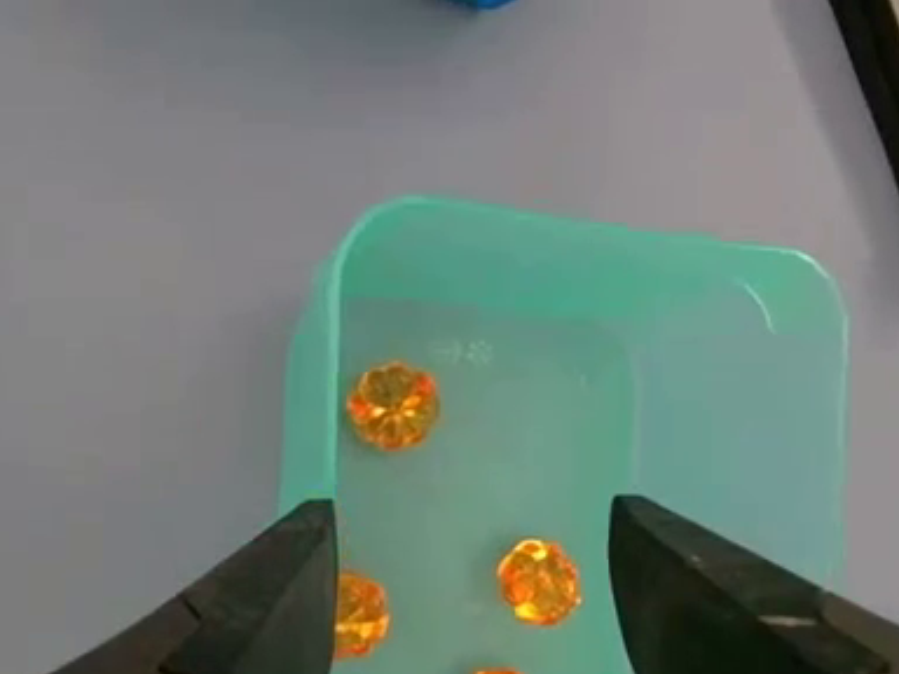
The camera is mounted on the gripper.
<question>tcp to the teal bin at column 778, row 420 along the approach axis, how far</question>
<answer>Around 3.1 inches forward.</answer>
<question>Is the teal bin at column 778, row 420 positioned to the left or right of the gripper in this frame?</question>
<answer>Going by the photo, right.</answer>
